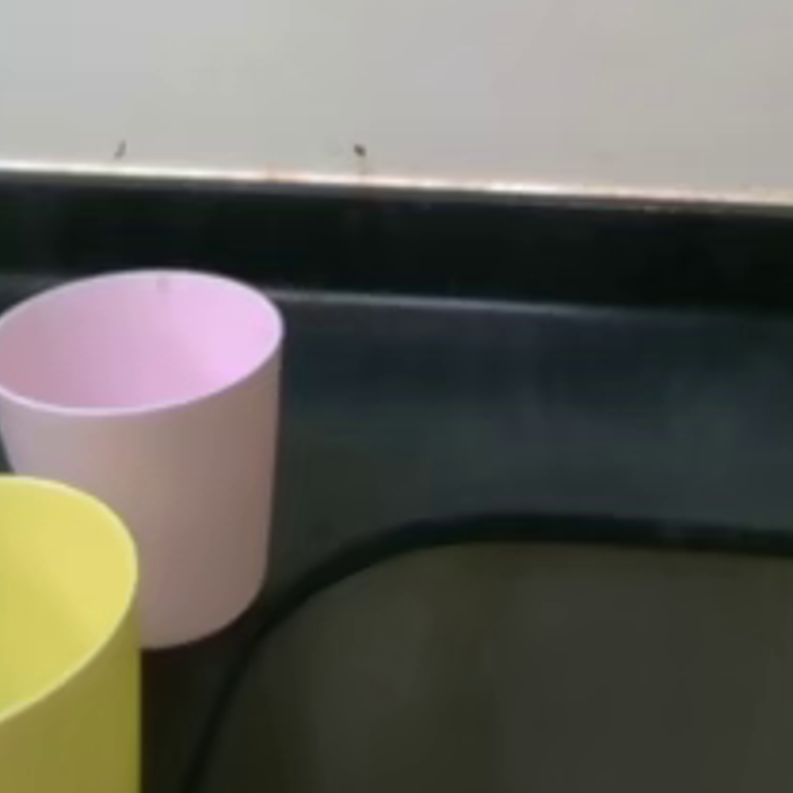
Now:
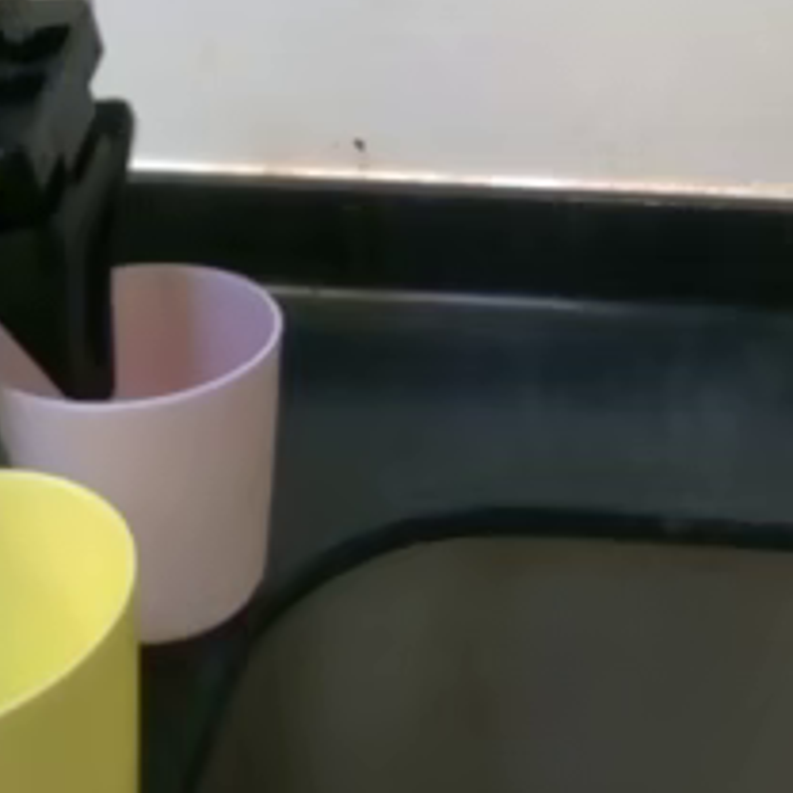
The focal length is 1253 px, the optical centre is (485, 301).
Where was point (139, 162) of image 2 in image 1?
[140, 168]
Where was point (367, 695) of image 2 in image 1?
[368, 700]
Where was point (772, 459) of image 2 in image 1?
[771, 464]
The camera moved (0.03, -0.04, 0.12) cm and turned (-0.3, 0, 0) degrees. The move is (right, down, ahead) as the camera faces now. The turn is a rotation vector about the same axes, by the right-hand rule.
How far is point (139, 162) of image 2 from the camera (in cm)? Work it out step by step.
In image 1: (140, 168)
Lens distortion: small
With the camera's turn undone = (140, 168) rotated by (0.3, 0, 0) degrees = (140, 161)
Disparity in x = 140 - 139 = 1 px, too small to triangulate
Estimated depth ~ 51.0 cm
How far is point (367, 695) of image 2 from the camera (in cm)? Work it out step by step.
In image 1: (368, 700)
Lens distortion: small
With the camera's turn undone = (368, 700) rotated by (0.3, 0, 0) degrees = (368, 693)
Disparity in y = 693 - 695 = -2 px, too small to triangulate
Estimated depth ~ 32.0 cm
